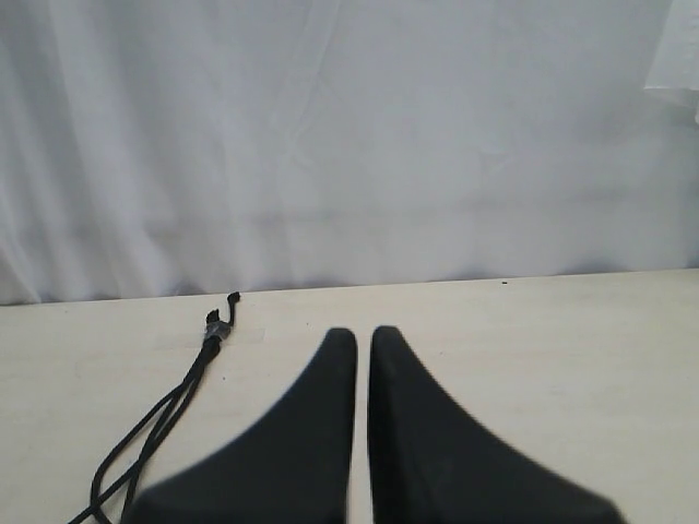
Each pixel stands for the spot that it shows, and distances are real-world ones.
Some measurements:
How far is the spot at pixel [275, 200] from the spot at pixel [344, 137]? 0.128 m
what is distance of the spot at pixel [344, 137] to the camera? 0.678 m
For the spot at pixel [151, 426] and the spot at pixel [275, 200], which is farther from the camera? The spot at pixel [275, 200]
